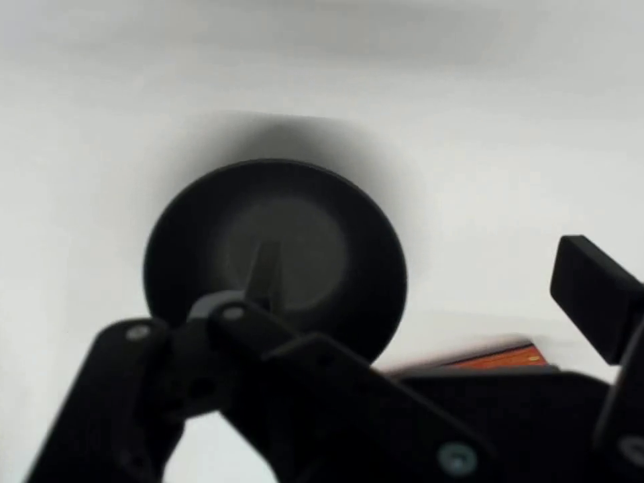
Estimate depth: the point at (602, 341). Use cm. Maybe 13 centimeters.
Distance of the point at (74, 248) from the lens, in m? The camera is 0.41 meters from the point at (74, 248).
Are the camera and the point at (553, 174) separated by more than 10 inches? yes
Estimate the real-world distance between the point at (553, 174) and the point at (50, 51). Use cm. I'd say 39 centimeters.
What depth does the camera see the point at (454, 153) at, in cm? Somewhere near 37 centimeters.
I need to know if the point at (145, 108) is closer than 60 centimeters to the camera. yes
